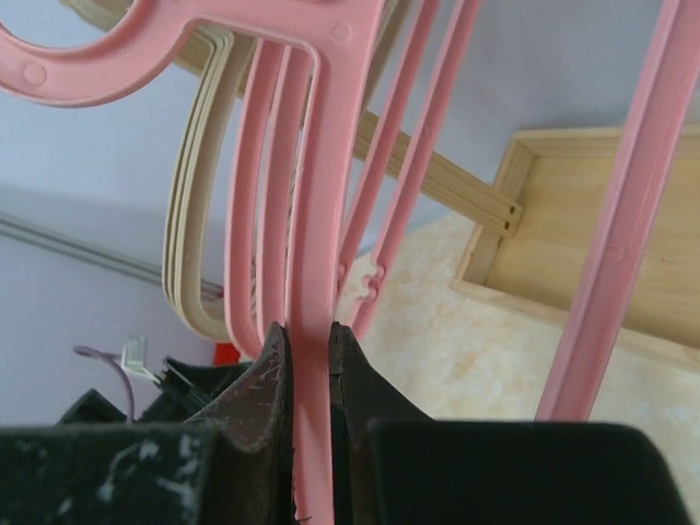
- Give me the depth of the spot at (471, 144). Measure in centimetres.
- The spot at (471, 144) sits about 69.2 cm away.
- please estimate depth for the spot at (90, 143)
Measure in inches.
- Maybe 27.3 in.
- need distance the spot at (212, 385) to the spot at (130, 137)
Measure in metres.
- Estimated: 0.383 m.
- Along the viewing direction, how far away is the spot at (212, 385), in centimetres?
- Estimated at 60.3 cm.
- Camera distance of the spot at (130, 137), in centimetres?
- The camera is 68.6 cm from the spot at (130, 137).
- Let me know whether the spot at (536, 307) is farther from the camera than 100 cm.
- no
